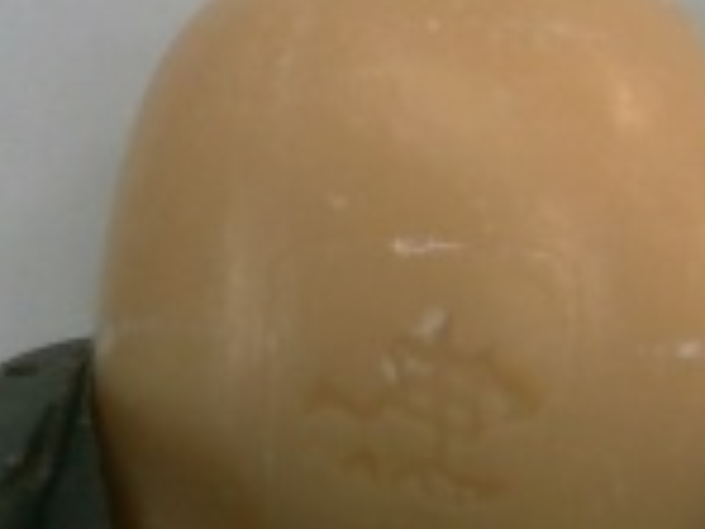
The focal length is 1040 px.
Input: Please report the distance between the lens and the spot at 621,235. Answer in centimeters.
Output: Approx. 7.3 cm
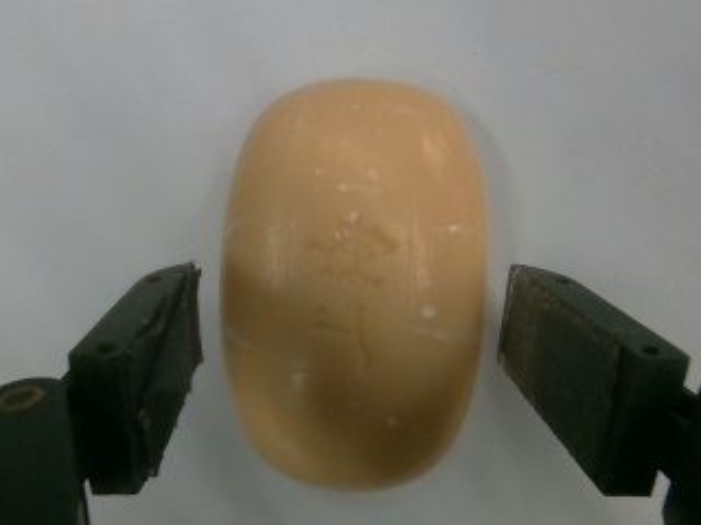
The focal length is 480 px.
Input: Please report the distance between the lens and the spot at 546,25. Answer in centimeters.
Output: Approx. 11.7 cm
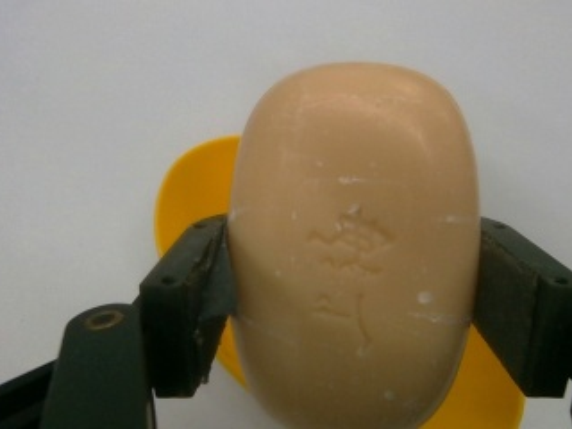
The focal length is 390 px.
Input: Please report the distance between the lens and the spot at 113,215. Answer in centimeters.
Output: Approx. 18.7 cm
